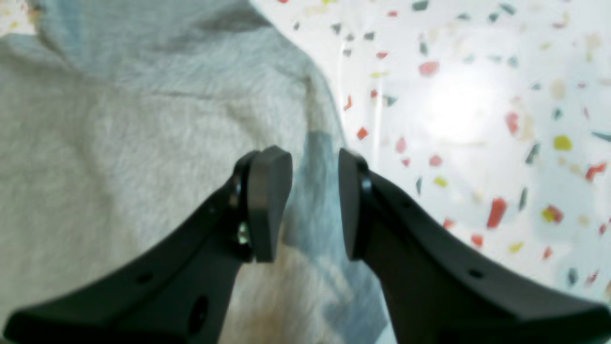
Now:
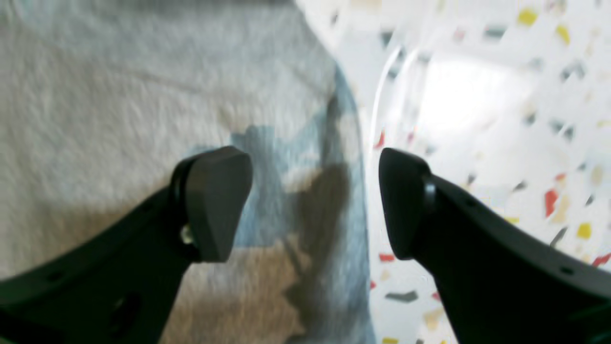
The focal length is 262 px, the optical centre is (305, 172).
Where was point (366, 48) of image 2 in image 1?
[323, 37]
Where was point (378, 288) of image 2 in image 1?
hidden
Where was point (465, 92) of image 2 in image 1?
[408, 54]
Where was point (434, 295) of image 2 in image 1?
hidden
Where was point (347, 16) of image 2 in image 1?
[306, 21]
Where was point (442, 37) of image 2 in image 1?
[380, 19]
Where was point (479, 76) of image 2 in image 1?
[416, 40]
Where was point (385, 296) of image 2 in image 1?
hidden
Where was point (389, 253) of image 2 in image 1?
hidden
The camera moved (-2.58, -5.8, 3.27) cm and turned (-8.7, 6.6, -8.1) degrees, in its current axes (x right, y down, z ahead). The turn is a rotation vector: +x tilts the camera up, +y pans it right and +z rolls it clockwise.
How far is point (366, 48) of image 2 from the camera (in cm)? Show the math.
Same point in image 1: (323, 37)
Lens distortion: small
Without the rotation = (323, 37) rotated by (8.7, -6.6, 8.1) degrees = (317, -15)
Shift in y = -15 - 48 = -63 px
Pixels from centre = -15 - 172 = -187 px
Depth = (focal length × move down - pixels from centre × move ahead) / shift = (262 × (-5.8) - (-187) × 3.27) / (-63) = (-1519.6 - (-611.49)) / (-63) = -908.11 / (-63) = 14.4 cm
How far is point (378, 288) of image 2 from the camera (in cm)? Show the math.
Same point in image 1: hidden, so can't triangulate
Estimated depth ≈ 15.7 cm
